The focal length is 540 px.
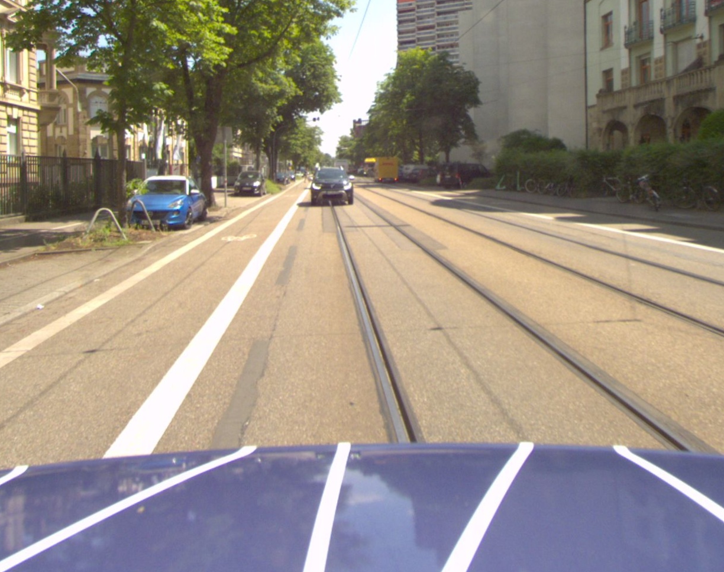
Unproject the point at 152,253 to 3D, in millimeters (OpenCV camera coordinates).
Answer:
(-4333, -686, 11055)

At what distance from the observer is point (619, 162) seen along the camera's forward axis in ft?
76.8

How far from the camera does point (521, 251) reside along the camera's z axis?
405 inches

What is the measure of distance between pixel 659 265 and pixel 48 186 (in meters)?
16.7

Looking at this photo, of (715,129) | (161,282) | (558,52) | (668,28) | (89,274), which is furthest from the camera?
(558,52)

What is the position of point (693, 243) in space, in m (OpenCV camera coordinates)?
(6.71, -0.92, 11.21)

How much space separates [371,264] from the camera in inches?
359

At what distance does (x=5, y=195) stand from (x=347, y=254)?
33.9 feet

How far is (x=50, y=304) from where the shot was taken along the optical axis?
7176mm

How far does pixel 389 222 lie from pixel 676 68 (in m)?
19.3

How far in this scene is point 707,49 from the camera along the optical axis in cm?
2248

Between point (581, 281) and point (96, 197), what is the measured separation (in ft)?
60.0

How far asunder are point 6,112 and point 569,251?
24.7 meters

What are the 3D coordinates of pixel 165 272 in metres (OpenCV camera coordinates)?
(-3.45, -0.26, 9.46)

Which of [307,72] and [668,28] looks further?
[307,72]

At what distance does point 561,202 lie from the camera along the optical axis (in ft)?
73.9

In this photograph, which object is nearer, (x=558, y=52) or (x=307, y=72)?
(x=558, y=52)

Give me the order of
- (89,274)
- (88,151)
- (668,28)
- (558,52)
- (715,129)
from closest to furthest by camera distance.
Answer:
1. (89,274)
2. (715,129)
3. (668,28)
4. (88,151)
5. (558,52)

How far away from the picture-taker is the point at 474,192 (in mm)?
32046

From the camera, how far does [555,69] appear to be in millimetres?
39602

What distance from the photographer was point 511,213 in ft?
60.1

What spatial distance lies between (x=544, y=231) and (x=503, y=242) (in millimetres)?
2460

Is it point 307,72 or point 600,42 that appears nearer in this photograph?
point 600,42
